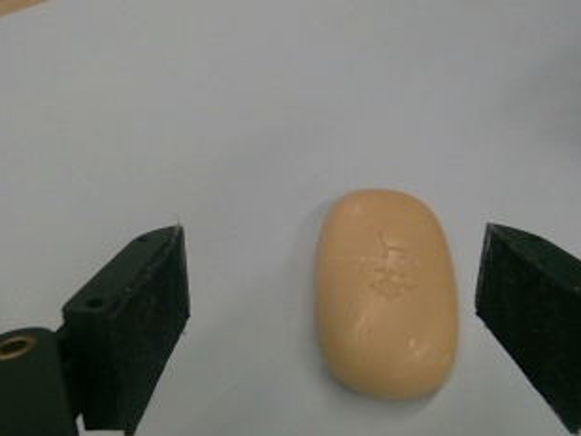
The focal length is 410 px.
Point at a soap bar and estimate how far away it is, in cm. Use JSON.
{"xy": [385, 291], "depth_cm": 15.6}
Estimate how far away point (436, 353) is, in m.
0.146
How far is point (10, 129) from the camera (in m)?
0.233
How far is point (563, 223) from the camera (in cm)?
20.3
